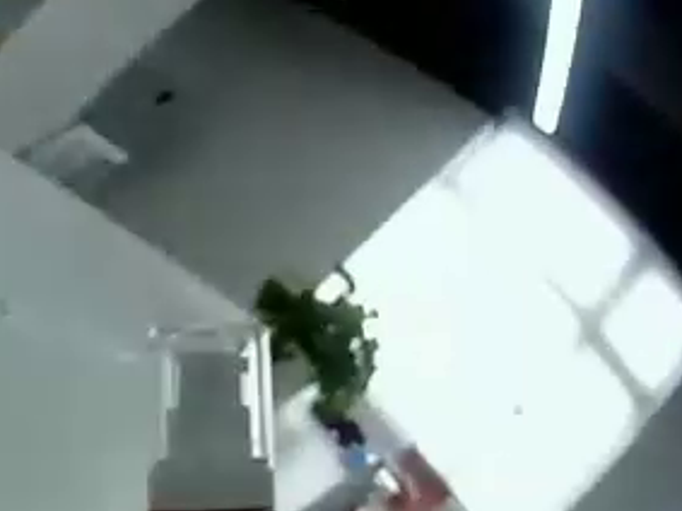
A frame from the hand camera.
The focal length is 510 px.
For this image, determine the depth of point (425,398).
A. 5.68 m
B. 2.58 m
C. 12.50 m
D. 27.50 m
B. 2.58 m
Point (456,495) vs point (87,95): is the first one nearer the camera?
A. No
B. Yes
B. Yes
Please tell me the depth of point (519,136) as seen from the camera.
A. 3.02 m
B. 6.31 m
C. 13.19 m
A. 3.02 m
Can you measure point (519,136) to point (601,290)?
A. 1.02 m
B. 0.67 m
A. 1.02 m
